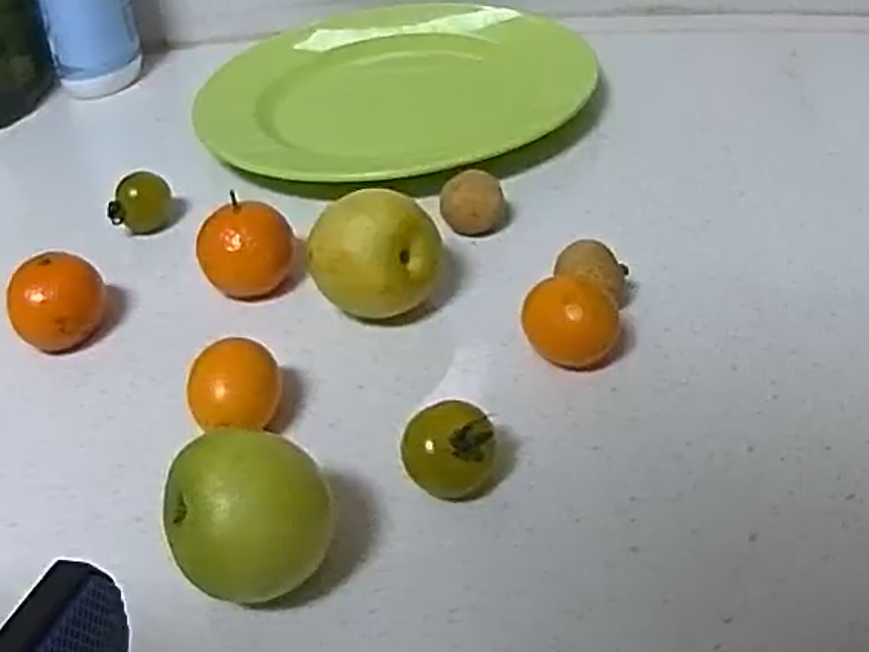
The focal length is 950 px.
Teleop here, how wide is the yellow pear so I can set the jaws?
roughly 5 centimeters
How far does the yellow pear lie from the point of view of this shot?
roughly 34 centimeters
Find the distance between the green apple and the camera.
roughly 24 centimeters
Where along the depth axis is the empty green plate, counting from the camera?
roughly 51 centimeters
